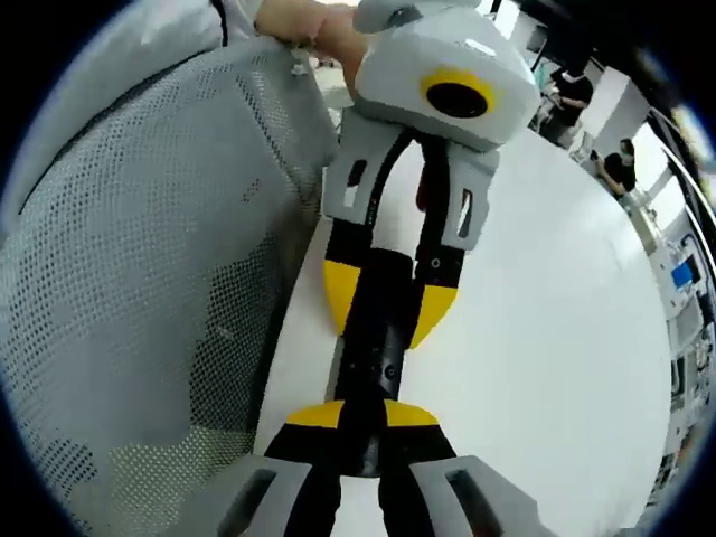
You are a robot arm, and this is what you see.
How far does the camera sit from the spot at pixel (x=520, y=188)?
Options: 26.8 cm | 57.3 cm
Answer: 26.8 cm
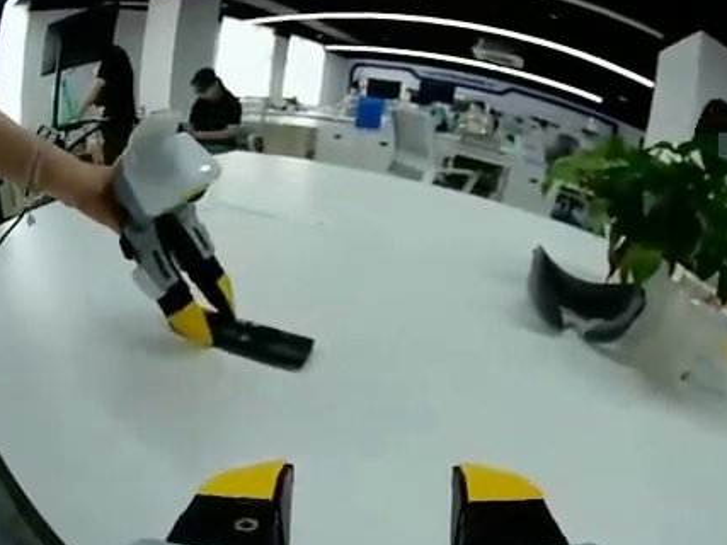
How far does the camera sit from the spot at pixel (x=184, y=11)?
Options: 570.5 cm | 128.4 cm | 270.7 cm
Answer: 270.7 cm
